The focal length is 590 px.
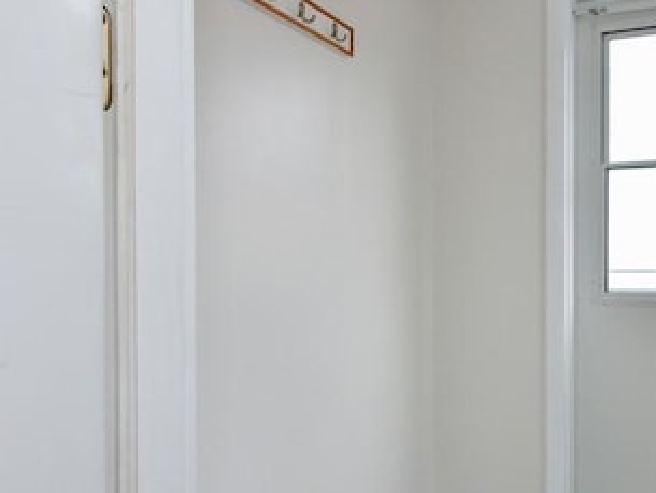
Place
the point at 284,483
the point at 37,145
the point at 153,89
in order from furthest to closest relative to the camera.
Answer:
the point at 284,483, the point at 153,89, the point at 37,145

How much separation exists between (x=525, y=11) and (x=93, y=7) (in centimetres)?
201

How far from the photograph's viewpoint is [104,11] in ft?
2.40

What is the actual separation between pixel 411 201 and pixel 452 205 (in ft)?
0.73

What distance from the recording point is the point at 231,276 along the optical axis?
1.46 metres

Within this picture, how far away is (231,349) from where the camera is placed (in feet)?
4.78

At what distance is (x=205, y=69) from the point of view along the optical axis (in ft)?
4.64

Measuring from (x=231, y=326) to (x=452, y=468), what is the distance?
136cm

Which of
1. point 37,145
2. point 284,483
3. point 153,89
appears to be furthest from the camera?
point 284,483

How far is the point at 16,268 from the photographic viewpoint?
2.06 ft

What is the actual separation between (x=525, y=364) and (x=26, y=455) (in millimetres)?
1936

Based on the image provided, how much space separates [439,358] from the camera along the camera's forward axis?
2.42m

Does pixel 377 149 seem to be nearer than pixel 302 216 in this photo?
No

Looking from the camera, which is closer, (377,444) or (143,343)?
(143,343)

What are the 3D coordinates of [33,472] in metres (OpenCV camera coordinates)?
(-0.27, 0.22, 0.63)

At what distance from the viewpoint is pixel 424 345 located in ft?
7.77

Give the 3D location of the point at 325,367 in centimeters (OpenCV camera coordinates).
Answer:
(1, 36, 179)

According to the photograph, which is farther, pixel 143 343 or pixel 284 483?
pixel 284 483

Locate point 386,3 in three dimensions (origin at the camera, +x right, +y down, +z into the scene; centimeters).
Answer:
(23, -86, 217)

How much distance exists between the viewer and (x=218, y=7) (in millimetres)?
1455

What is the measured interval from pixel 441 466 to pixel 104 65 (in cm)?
211

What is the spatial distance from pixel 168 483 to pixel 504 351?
5.77 feet

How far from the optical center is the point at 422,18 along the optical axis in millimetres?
2402
